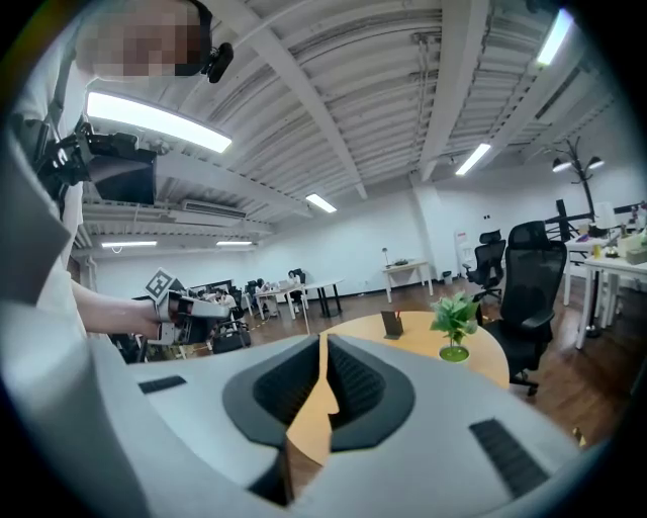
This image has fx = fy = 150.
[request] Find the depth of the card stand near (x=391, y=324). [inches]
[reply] Estimated at 28.7 in.
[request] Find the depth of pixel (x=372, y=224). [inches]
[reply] Estimated at 160.5 in.
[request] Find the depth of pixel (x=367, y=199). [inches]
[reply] Estimated at 159.8 in.
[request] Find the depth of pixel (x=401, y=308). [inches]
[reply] Estimated at 107.6 in.
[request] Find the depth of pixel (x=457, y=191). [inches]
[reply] Estimated at 124.0 in.
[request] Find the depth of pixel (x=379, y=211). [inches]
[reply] Estimated at 156.4 in.
